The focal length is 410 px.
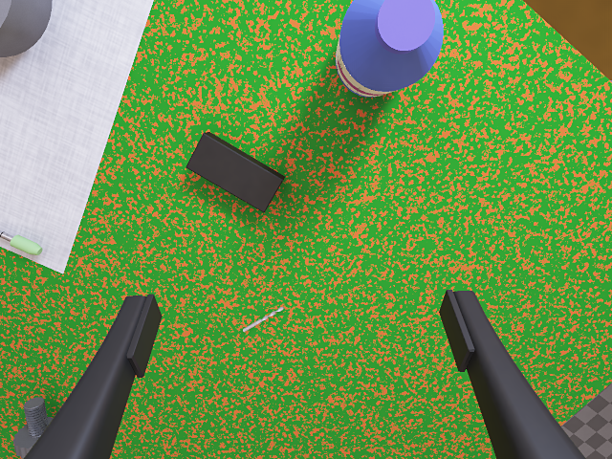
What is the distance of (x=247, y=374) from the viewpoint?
460mm

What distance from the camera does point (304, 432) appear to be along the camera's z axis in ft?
1.568

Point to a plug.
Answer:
[22, 244]

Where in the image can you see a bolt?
[32,426]

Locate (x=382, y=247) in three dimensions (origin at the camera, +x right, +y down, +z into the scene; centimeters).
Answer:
(7.7, 1.8, 41.3)

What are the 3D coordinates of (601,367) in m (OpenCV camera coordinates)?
(0.317, 0.149, 0.440)

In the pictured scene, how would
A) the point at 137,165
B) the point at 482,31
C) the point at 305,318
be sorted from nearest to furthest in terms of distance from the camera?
the point at 482,31 < the point at 137,165 < the point at 305,318

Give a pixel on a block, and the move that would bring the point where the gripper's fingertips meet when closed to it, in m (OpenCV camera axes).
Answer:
[234,171], offset (-0.064, -0.075, 0.253)

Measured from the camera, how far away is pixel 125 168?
0.402 m

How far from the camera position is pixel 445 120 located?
378 millimetres

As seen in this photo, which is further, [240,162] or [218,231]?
[218,231]

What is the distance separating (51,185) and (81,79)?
110 mm

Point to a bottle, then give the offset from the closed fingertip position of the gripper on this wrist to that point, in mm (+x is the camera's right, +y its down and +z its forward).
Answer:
[387,44], offset (45, -120, 97)

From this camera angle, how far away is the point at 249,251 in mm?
420

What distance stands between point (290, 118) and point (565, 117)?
25.2cm

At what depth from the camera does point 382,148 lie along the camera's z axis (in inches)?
15.24

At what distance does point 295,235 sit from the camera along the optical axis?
1.357ft

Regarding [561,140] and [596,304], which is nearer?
[561,140]

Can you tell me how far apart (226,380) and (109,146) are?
27.8 centimetres

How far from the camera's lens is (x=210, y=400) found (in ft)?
1.545

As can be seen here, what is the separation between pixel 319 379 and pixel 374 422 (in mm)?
84
